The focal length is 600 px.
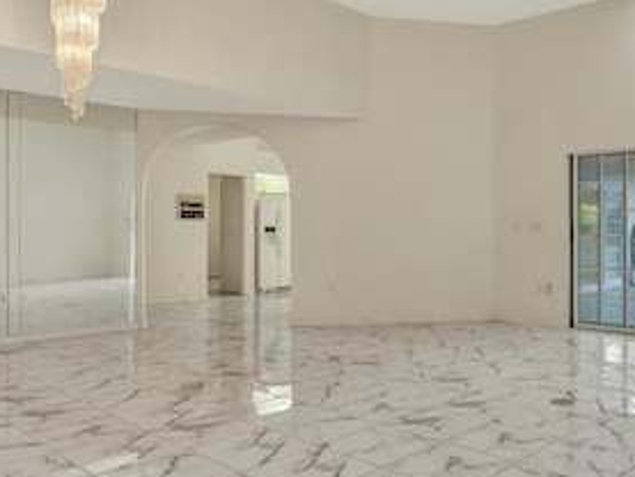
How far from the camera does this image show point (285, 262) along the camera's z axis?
12.8 metres

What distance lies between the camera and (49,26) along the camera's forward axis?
5.14m

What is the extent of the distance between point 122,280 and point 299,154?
281 cm

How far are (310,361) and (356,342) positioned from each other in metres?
0.93

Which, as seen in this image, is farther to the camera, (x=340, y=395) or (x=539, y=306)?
(x=539, y=306)

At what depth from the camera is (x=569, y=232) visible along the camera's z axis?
22.3ft

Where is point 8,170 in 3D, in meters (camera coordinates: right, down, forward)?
(-3.29, -0.76, 7.35)

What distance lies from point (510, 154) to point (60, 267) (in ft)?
19.0

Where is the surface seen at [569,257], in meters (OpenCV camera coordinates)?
(3.09, 0.24, 6.80)

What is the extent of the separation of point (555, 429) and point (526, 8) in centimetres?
531

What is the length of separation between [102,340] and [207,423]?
3.67 meters

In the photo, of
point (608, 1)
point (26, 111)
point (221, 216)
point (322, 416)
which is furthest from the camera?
point (221, 216)

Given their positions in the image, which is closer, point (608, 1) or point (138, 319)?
point (608, 1)

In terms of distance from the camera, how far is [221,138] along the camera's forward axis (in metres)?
9.82

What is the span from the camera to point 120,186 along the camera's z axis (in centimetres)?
834

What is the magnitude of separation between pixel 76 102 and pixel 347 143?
142 inches

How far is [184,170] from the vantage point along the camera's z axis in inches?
427

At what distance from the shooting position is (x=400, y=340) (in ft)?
21.1

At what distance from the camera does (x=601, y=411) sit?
3.67 metres

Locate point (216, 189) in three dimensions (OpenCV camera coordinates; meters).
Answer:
(-1.86, -0.99, 12.46)

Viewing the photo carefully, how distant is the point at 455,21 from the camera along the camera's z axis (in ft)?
24.5

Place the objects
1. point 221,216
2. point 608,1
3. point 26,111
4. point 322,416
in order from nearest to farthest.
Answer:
point 322,416
point 608,1
point 26,111
point 221,216
